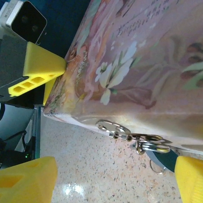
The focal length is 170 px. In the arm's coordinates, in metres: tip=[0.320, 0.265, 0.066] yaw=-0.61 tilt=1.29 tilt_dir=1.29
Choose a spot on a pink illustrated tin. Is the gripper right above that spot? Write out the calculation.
Pink illustrated tin: at (163, 55)
Where the gripper would land: (174, 181)
Gap right in the image ≈ 0.056 m, ignoring height (the point only appears left of the landing spot because of the viewpoint)
Gap up in the image ≈ 0.016 m
Image right, in the arm's axes = (cos(yaw), sin(yaw)) = (cos(-0.61), sin(-0.61)) = (0.820, -0.573)
Image up, in the arm's axes = (-sin(yaw), cos(yaw)) = (0.573, 0.820)
Move = gap right × image right + gap up × image up = 0.056 × (0.820, -0.573) + 0.016 × (0.573, 0.820) = (0.055, -0.019) m
Target = tip + move = (0.320, 0.265) + (0.055, -0.019) = (0.375, 0.246) m
Distance to move = √(0.055² + (-0.019)²) = 0.058 m
Lined up (within 0.02 m)? 0.058 ≥ 0.02, so no
